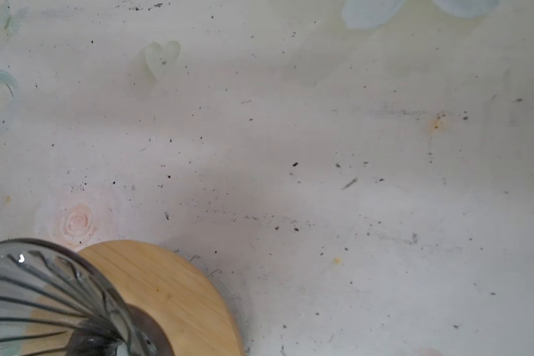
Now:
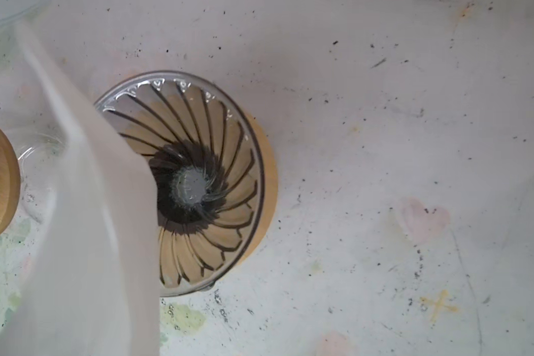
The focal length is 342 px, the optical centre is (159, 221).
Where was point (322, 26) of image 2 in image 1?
[277, 147]
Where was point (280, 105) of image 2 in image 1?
[244, 236]
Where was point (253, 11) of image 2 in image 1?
[201, 136]
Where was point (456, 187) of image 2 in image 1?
[485, 332]
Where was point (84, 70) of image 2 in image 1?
[28, 207]
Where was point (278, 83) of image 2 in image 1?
[239, 211]
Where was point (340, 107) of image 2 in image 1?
[314, 235]
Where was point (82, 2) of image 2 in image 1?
[27, 138]
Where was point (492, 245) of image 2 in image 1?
out of view
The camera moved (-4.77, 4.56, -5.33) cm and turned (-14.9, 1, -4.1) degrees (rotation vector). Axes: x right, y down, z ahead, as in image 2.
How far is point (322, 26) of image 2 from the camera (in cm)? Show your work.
Match in image 1: (277, 147)
Lens distortion: small, but non-square pixels can throw off triangulation
Depth by eye ≈ 28.9 cm
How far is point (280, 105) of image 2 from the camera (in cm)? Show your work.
Match in image 1: (244, 236)
Lens distortion: small, but non-square pixels can throw off triangulation
Depth by eye ≈ 30.6 cm
